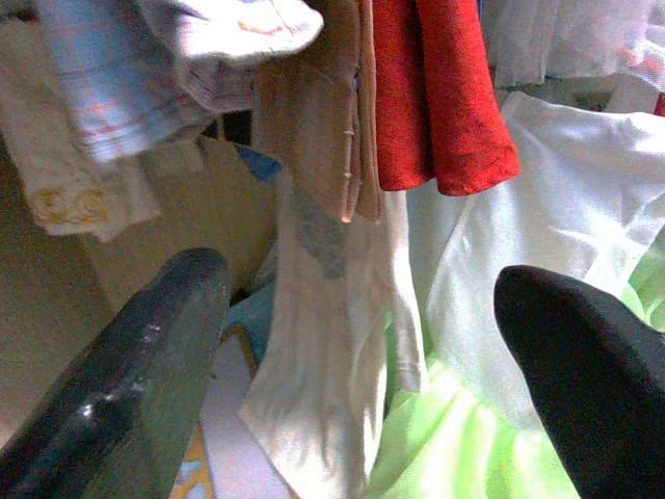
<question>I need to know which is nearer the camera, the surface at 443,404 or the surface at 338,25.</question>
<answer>the surface at 338,25</answer>
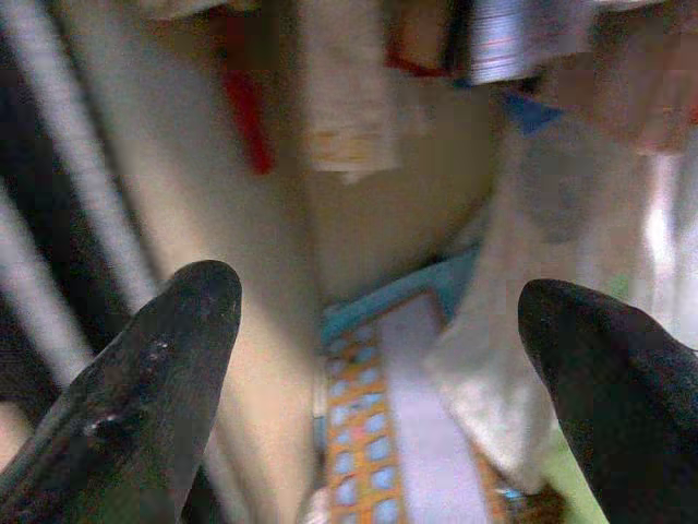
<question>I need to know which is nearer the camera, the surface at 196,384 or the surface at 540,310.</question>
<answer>the surface at 196,384</answer>
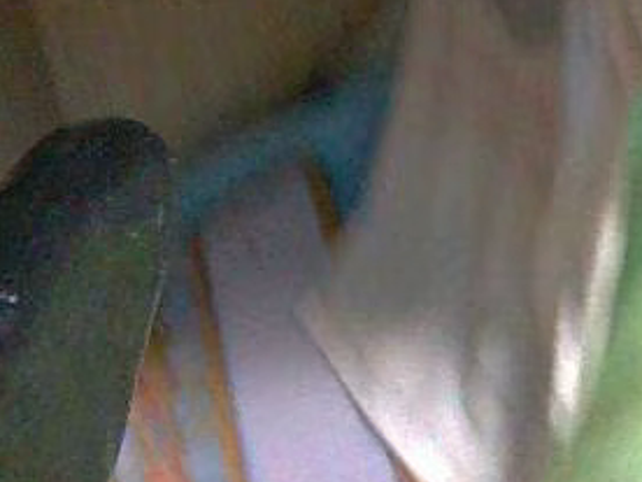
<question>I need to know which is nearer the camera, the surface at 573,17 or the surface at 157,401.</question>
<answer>the surface at 573,17</answer>
